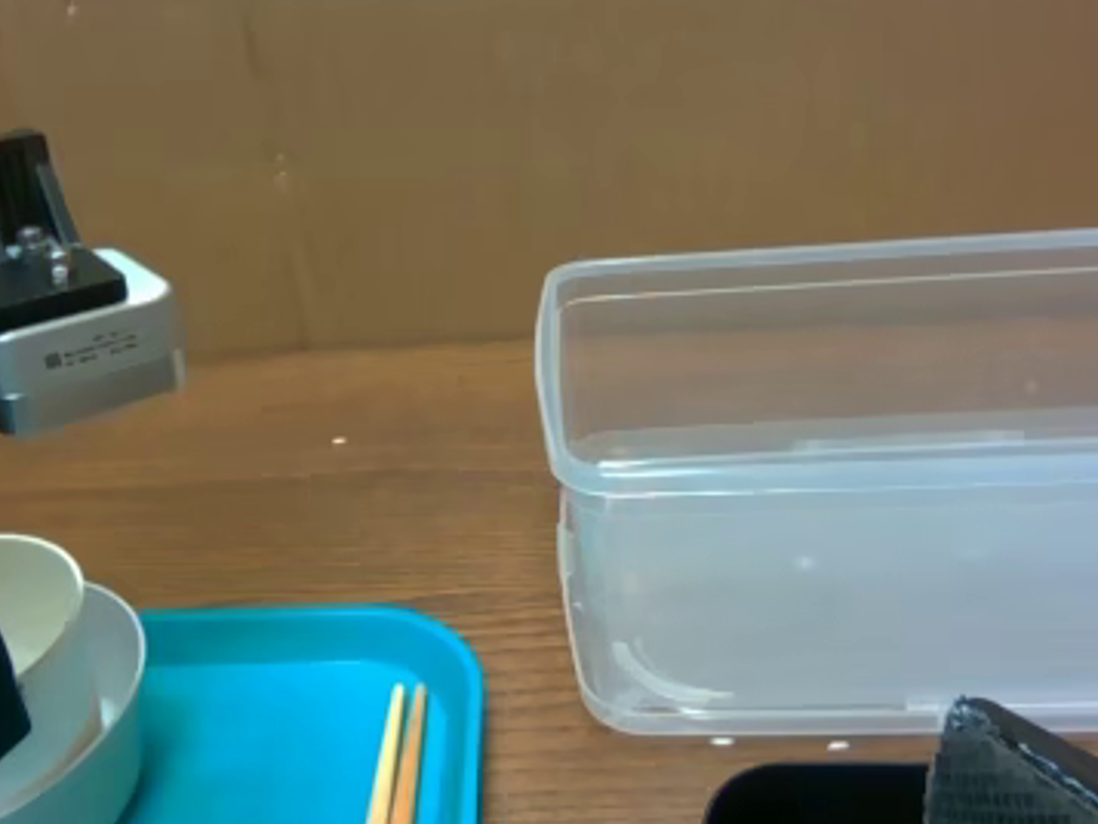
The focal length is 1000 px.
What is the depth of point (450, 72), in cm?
56.7
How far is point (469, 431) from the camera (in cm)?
53.9
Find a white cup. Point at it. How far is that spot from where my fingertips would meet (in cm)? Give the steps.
Where the fingertips would meet: pixel (447, 750), depth ~ 9.5 cm
White cup: pixel (23, 570), depth ~ 30.2 cm
Forward = object depth - fingertip depth = 30.2 - 9.5 = 20.7 cm
Right of the fingertips ~ -12.9 cm
Down from the fingertips ~ 2.2 cm
Distance = sqrt(forward**2 + right**2 + down**2) = sqrt(20.7**2 + (-12.9)**2 + 2.2**2) = 24.5 cm
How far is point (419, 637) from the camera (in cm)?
36.8
